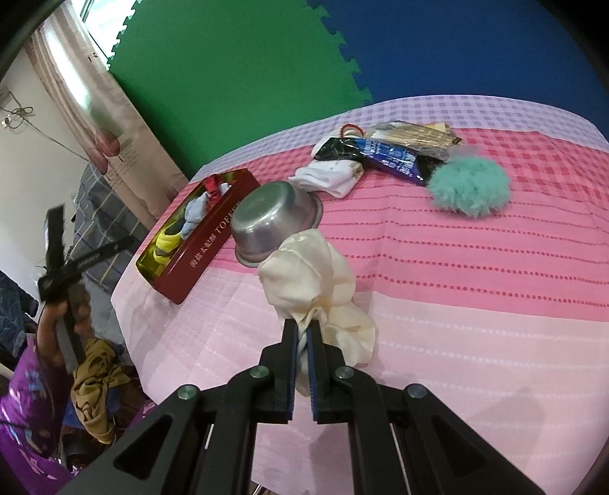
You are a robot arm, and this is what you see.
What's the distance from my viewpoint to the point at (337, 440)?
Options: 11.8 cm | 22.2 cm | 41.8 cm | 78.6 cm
11.8 cm
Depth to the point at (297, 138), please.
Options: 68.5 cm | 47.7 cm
47.7 cm
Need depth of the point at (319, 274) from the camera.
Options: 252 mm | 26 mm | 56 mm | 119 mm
119 mm
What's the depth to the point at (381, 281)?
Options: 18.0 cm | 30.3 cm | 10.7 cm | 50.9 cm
18.0 cm
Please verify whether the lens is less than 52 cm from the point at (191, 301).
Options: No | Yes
Yes
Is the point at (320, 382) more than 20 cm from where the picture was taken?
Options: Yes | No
No
